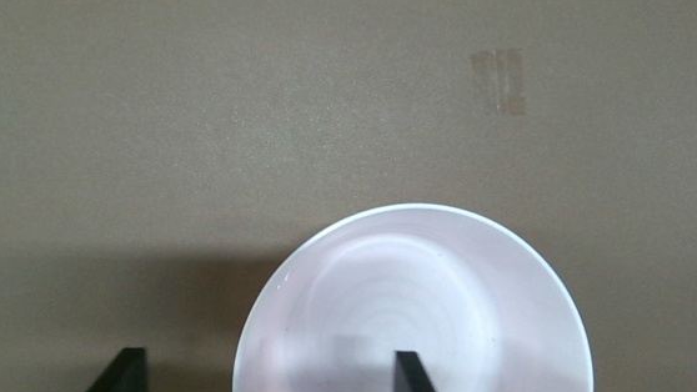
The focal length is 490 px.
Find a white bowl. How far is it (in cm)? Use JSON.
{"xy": [431, 280], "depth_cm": 19.6}
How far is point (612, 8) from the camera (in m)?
0.21
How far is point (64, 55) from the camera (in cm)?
19.5
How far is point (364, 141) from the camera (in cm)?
20.1
